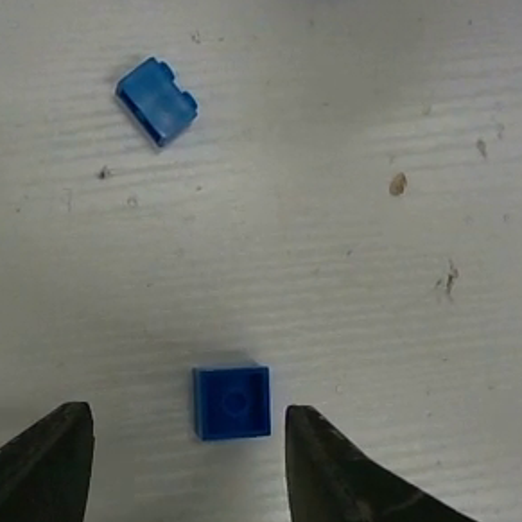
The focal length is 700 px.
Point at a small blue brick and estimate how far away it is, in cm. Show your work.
Location: (151, 95)
Edges: (134, 71), (182, 131)
Span in pixels = sqrt((182 - 134)^2 + (131 - 71)^2) = 77 px
Physical span: about 1.6 cm
Depth = focal length * physical span / span in pixels = 700 * 1.6 / 77 = 14.5 cm
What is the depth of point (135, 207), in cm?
15.8
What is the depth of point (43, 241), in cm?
15.4
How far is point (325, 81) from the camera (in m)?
0.165
